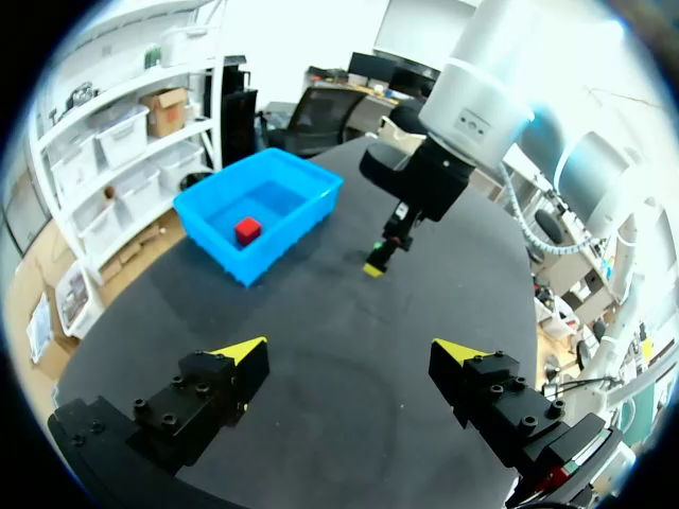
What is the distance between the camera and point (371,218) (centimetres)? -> Approx. 43.1 cm
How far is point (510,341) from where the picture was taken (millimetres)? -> Approx. 321 mm
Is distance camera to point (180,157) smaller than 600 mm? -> No
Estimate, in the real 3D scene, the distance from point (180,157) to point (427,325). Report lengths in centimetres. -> Approx. 167.0 cm
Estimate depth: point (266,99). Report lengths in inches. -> Approx. 66.2 in
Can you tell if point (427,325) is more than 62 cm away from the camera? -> No
